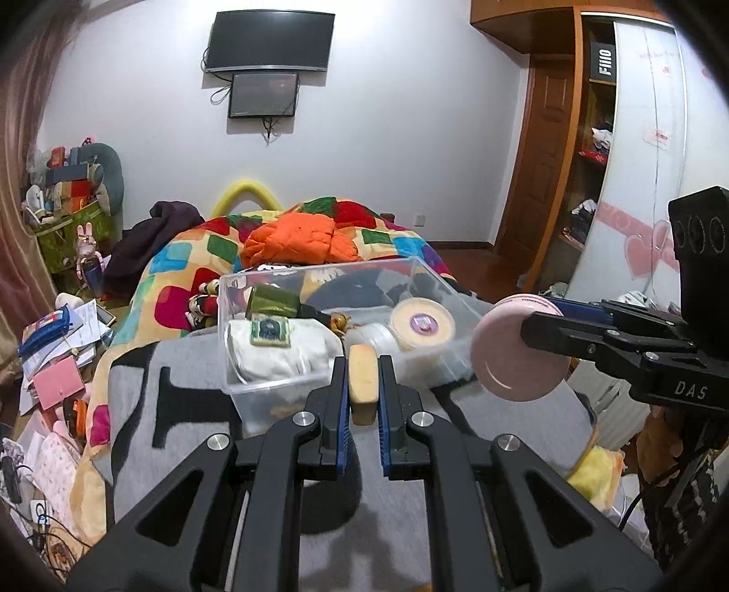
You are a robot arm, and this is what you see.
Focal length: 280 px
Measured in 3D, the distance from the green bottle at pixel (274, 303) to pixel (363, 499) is 19.9 cm.
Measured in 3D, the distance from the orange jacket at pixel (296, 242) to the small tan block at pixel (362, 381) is 46.0 cm.
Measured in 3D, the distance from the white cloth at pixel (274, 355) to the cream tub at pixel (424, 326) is 14.4 cm.
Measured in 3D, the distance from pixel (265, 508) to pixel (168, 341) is 31.9 cm.
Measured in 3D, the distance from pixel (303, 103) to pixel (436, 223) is 142.8 cm.
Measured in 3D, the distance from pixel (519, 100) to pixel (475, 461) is 280.1 cm.
